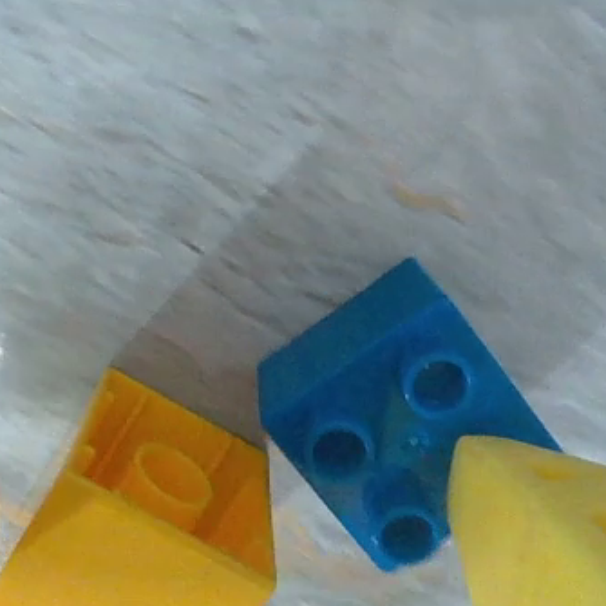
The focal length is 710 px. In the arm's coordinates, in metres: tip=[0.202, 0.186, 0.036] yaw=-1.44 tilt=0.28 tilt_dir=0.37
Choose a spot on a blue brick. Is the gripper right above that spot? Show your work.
Blue brick: pixel (402, 435)
Spot straight below the gripper: (231, 394)
Gap right in the picture ≈ 0.024 m
Gap up in the picture ≈ 0.002 m
Picture right, in the arm's axes = (cos(yaw), sin(yaw)) = (cos(-1.44), sin(-1.44)) = (0.130, -0.991)
Picture up, in the arm's axes = (-sin(yaw), cos(yaw)) = (0.991, 0.130)
Move = gap right · picture right + gap up · picture up = 0.024 · (0.130, -0.991) + 0.002 · (0.991, 0.130) = (0.005, -0.024) m
Target = tip + move = (0.202, 0.186) + (0.005, -0.024) = (0.207, 0.162) m
Distance to move = √(0.005² + (-0.024)²) = 0.025 m
Lined up (within 0.02 m)? 0.025 ≥ 0.02, so no
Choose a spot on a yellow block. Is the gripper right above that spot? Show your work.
Yellow block: pixel (158, 516)
Spot straight below the gripper: (231, 394)
Gap right in the picture ≈ -0.009 m
Gap up in the picture ≈ -0.006 m
Picture right, in the arm's axes = (cos(yaw), sin(yaw)) = (cos(-1.44), sin(-1.44)) = (0.130, -0.991)
Picture up, in the arm's axes = (-sin(yaw), cos(yaw)) = (0.991, 0.130)
Move = gap right · picture right + gap up · picture up = -0.009 · (0.130, -0.991) + (-0.006) · (0.991, 0.130) = (-0.007, 0.008) m
Target = tip + move = (0.202, 0.186) + (-0.007, 0.008) = (0.195, 0.194) m
Distance to move = √((-0.007)² + 0.008²) = 0.011 m
Lined up (within 0.02 m)? 0.011 < 0.02, so yes
